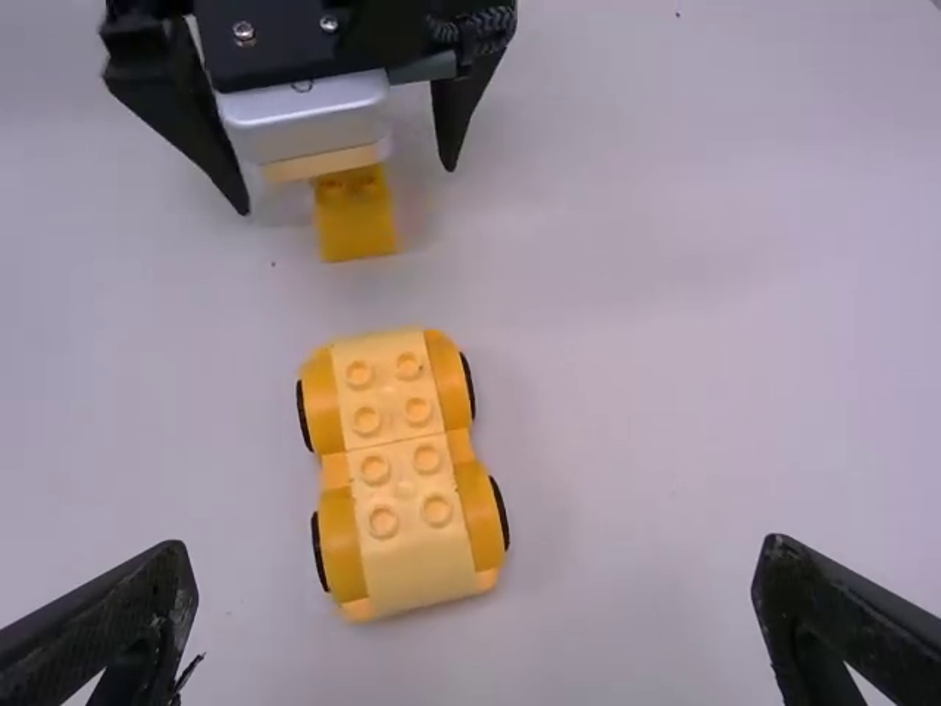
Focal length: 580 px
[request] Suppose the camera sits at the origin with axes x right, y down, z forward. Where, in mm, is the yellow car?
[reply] (-18, 49, 169)
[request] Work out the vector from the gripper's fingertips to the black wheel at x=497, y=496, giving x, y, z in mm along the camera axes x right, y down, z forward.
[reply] (8, 9, 92)
